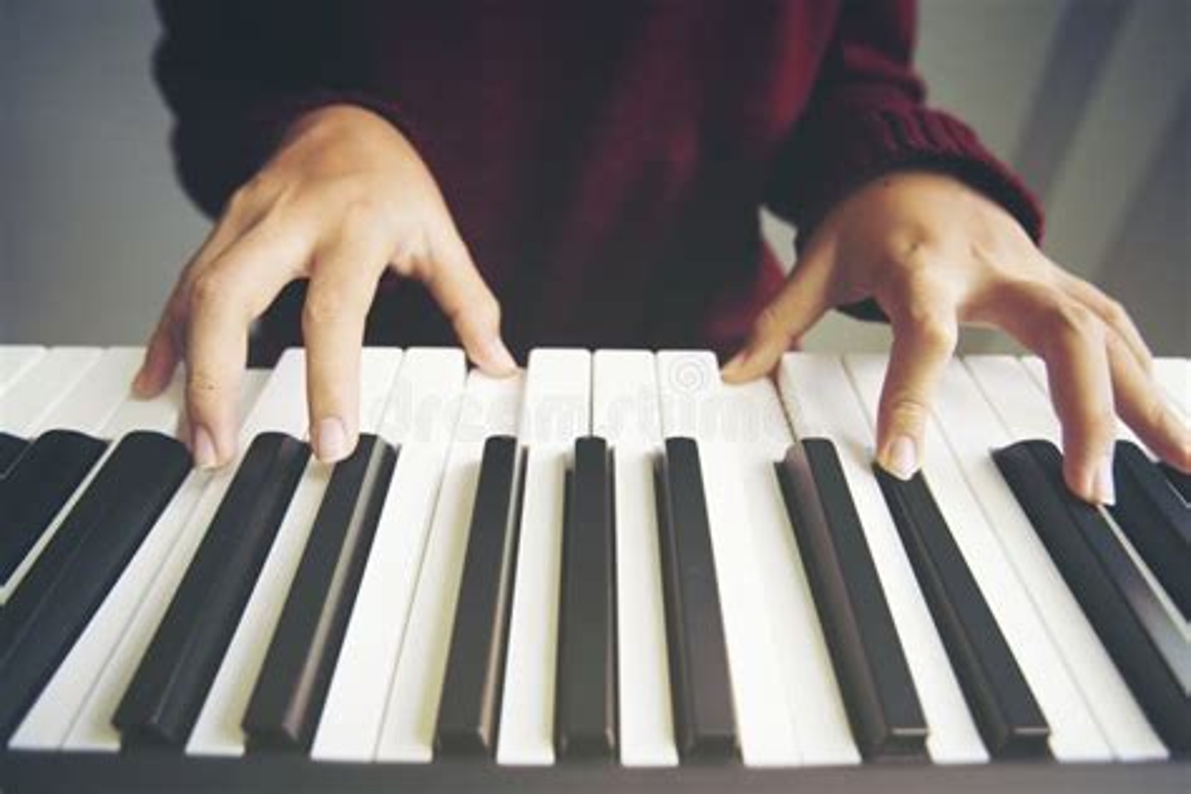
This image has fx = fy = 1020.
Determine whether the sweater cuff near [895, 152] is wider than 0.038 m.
Yes.
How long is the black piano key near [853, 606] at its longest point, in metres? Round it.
0.09
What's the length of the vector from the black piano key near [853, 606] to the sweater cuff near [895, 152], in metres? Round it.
0.20
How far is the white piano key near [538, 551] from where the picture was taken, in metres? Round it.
0.29
